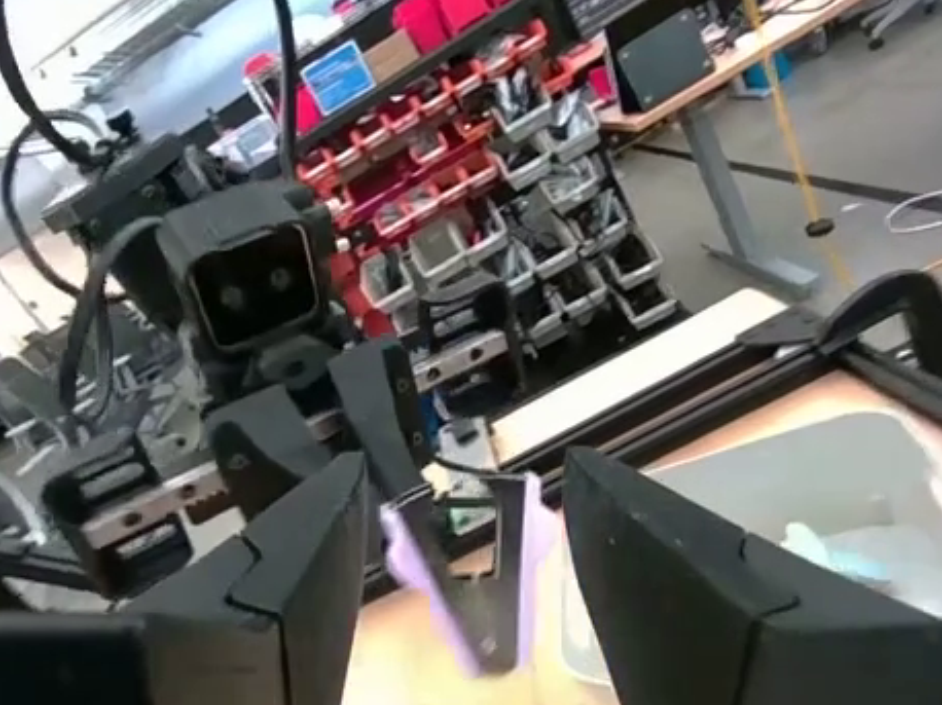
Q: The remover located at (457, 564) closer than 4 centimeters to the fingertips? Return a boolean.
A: False
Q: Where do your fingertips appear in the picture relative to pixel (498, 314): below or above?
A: Below
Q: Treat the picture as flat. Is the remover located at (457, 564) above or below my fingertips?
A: Below
